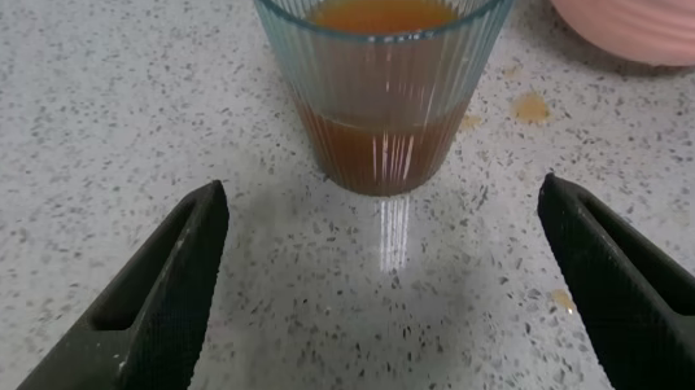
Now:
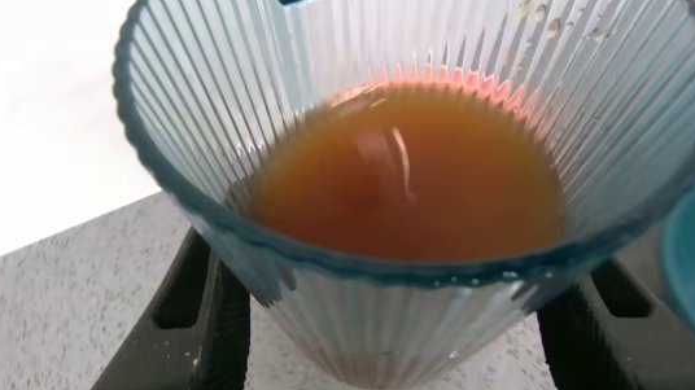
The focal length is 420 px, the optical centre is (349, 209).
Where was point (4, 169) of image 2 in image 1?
out of view
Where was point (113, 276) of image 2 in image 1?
[182, 14]
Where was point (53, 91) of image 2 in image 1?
out of view
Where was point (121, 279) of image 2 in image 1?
[192, 18]
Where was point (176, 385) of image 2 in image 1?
on the gripper
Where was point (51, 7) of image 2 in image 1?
out of view
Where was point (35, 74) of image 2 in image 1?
out of view
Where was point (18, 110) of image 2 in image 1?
out of view
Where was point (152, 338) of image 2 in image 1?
on the gripper
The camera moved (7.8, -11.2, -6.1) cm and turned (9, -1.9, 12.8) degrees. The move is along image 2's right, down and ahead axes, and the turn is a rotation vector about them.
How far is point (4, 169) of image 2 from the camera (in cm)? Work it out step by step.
Match in image 1: out of view, so can't triangulate
Depth ≈ 32.4 cm
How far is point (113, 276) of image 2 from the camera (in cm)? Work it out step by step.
Match in image 1: (182, 14)
Lens distortion: small
Without the rotation = (182, 14) rotated by (-9, 1.9, -12.8) degrees = (176, 128)
Disparity in y = 128 - 276 = -148 px
Pixels from centre = 128 - 209 = -81 px
Depth = (focal length * move down - pixels from centre * move ahead) / disparity = (420 * (-11.2) - (-81) * (-6.1)) / (-148) = (-4704 - 494.1) / (-148) = -5198.1 / (-148) = 35.1 cm
